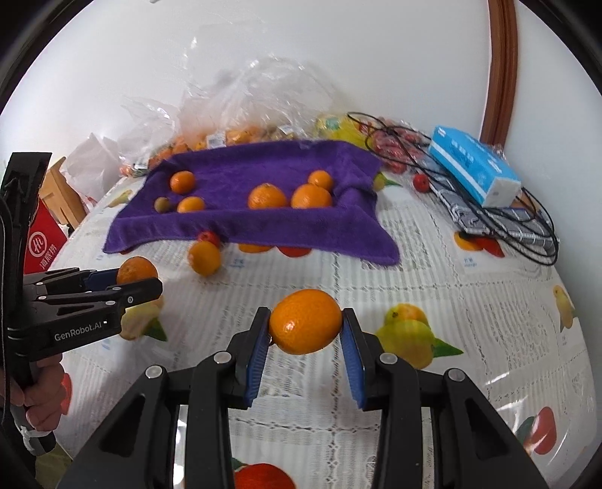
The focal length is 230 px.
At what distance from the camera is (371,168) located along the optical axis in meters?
0.325

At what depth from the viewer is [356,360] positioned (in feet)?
0.258

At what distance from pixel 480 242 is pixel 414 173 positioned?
155 mm

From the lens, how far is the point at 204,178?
359 millimetres

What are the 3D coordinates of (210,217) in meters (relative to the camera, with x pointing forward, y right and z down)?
(0.229, -0.100, -0.041)

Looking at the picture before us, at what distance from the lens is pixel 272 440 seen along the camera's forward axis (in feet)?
0.382

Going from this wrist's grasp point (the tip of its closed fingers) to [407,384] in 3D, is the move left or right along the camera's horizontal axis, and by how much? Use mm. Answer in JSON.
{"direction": "right", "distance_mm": 32}

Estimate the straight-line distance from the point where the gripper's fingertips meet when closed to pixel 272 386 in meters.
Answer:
0.062

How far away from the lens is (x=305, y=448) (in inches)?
4.42

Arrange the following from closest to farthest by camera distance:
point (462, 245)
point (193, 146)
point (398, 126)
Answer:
1. point (462, 245)
2. point (398, 126)
3. point (193, 146)

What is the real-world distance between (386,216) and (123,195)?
0.511 m

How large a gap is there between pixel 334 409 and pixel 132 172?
0.599 meters

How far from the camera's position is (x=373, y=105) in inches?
17.22

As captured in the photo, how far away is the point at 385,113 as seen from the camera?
1.468ft

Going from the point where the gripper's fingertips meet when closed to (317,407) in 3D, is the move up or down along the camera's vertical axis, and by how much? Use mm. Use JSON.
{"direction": "down", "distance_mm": 66}

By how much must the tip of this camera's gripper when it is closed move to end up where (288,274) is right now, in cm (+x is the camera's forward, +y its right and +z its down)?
(8.6, -1.8, -1.9)

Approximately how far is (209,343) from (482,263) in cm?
28.5

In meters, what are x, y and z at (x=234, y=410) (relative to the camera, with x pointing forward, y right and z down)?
(0.130, -0.050, 0.108)

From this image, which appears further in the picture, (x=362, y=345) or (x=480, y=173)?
(x=480, y=173)

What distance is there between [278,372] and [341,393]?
0.154 feet

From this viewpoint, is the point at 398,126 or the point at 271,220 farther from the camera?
the point at 398,126

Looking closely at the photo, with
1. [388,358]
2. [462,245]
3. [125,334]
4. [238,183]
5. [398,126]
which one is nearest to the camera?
[388,358]

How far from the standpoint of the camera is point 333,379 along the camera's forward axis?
0.477 ft

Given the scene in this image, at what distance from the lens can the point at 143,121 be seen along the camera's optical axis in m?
0.323

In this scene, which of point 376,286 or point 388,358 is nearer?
point 388,358

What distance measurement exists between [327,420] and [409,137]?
0.447m

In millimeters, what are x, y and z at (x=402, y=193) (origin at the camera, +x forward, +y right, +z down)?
(295, 134, -87)
